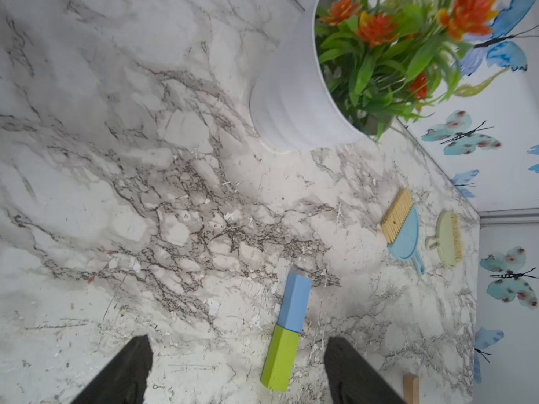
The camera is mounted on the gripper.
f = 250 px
I need the width of the green block seen at 275,375. 3.2 centimeters
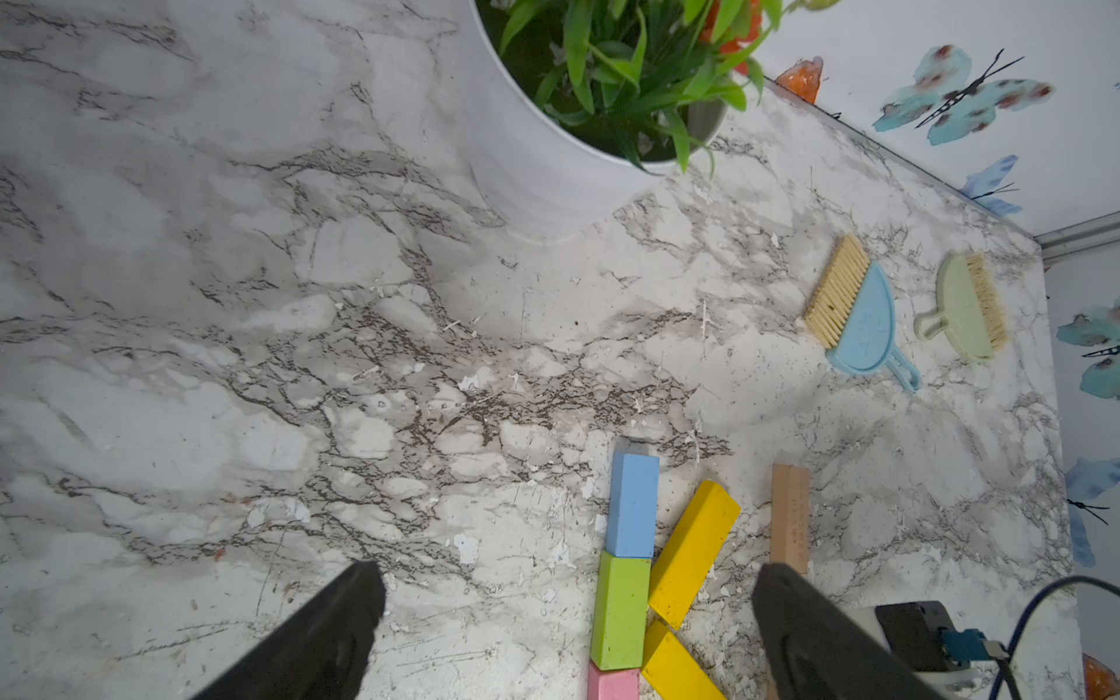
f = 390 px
I need the width of the yellow block seen at 686,560. 3.5 centimeters
